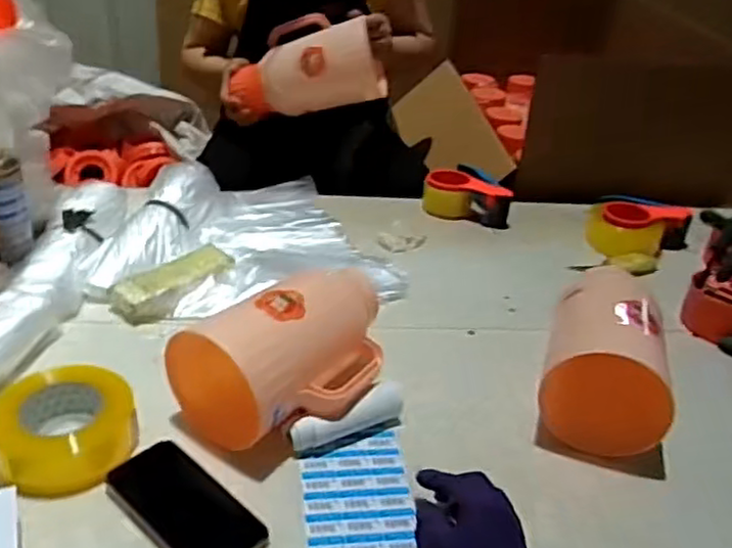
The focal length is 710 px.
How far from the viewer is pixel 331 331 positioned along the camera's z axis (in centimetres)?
78.7

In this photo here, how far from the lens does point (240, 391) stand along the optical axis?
0.695 meters

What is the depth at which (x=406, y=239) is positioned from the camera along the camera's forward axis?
113.3 centimetres

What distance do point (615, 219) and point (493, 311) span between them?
32.9cm

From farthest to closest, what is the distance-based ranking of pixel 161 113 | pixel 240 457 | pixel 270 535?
pixel 161 113 > pixel 240 457 > pixel 270 535

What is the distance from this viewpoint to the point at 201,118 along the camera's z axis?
6.639 feet

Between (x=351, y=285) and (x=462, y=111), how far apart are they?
32.96 inches

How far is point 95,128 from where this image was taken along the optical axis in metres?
2.026

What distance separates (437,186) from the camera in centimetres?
124.5

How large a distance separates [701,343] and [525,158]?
50.1 cm

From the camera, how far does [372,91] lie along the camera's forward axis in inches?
49.05

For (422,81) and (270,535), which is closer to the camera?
(270,535)

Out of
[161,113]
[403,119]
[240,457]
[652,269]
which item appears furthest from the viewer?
[161,113]

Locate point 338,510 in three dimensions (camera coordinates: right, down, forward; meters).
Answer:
(-0.026, 0.231, 0.697)

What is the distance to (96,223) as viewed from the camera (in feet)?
3.482

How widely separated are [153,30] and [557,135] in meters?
1.894

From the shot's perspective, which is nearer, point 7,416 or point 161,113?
point 7,416

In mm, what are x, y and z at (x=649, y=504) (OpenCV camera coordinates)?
(299, 243, 754)

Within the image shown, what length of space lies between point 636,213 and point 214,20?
0.897 metres

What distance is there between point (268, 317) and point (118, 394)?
174 millimetres

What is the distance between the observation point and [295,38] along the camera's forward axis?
128.8cm

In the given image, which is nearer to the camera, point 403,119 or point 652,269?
point 652,269

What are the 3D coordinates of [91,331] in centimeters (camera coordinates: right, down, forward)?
(-34.7, 7.3, 90.3)
